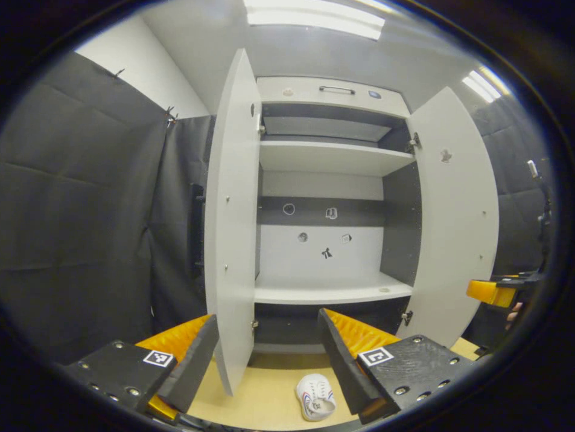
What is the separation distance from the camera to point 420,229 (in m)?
0.461

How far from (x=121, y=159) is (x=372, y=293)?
4.079ft

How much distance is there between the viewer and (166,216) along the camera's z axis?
69.6 cm

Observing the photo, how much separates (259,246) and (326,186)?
343 mm

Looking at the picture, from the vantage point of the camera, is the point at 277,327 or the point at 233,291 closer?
the point at 233,291

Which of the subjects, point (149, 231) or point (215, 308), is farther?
point (149, 231)

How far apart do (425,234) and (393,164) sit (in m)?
0.275

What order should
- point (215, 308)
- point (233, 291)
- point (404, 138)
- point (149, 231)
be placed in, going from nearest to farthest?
point (215, 308) < point (233, 291) < point (404, 138) < point (149, 231)

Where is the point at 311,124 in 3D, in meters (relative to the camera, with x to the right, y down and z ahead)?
(0.100, -0.385, 0.641)

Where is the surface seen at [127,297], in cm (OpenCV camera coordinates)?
(-74.0, 44.9, 59.5)

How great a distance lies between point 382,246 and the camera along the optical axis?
0.679 meters

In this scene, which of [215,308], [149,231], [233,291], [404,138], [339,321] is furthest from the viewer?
[149,231]

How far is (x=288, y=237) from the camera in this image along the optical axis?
0.668 meters

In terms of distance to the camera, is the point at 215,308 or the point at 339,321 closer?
the point at 339,321

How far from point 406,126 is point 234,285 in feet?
2.323

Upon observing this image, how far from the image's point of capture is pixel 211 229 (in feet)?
0.619

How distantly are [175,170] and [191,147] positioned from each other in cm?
16.3

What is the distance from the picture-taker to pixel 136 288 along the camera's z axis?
615 mm

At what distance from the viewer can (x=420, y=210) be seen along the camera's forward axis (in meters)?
0.468

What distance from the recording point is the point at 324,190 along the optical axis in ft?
2.261

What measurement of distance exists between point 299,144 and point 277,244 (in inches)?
15.04

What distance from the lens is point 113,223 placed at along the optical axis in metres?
0.633

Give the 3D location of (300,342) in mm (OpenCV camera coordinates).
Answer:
(57, 437, 473)
